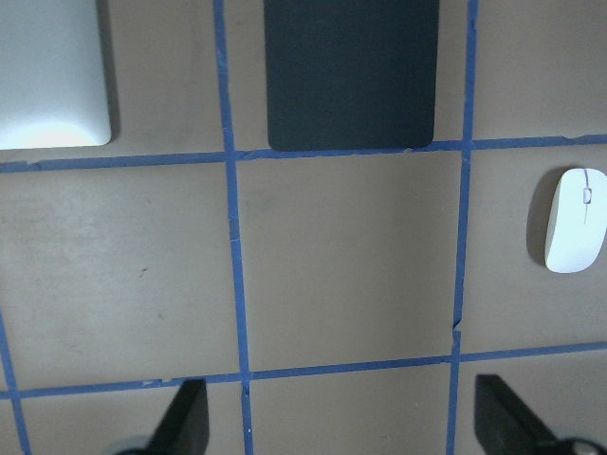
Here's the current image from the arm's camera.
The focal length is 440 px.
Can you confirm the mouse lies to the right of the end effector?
yes
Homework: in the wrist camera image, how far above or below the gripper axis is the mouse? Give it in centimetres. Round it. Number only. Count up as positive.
4
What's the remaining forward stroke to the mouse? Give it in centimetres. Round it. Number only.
29
